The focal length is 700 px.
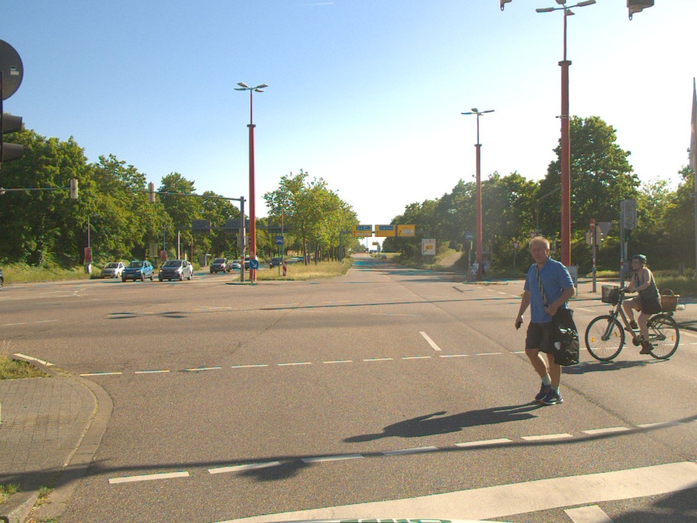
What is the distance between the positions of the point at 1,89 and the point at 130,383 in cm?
396

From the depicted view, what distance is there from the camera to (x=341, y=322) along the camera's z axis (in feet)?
56.7

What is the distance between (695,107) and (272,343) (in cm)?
3003

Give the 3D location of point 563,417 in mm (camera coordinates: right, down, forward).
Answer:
(2195, 1518, 7146)

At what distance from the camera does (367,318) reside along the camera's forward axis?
18540 millimetres

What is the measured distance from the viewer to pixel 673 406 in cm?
761

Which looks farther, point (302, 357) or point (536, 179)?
point (536, 179)

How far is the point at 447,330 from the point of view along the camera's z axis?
1576cm

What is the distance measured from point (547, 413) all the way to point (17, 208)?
6326cm

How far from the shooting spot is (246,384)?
893 centimetres

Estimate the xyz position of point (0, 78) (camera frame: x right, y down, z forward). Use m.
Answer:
(-3.16, -1.59, 6.43)

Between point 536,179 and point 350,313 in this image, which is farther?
point 536,179

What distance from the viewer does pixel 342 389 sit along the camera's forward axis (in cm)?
872

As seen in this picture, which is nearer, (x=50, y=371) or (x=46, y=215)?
(x=50, y=371)

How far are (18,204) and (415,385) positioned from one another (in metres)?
69.9

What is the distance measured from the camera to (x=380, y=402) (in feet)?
26.0

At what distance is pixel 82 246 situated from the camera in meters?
78.3

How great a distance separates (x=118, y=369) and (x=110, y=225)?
2720 inches

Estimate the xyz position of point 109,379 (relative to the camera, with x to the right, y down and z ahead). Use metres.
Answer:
(-3.16, 1.49, 9.35)

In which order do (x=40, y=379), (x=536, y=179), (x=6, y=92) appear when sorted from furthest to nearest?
(x=536, y=179) > (x=40, y=379) > (x=6, y=92)

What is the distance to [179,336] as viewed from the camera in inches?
558

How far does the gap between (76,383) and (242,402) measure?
2.59m

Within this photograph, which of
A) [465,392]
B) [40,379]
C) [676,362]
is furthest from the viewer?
[676,362]
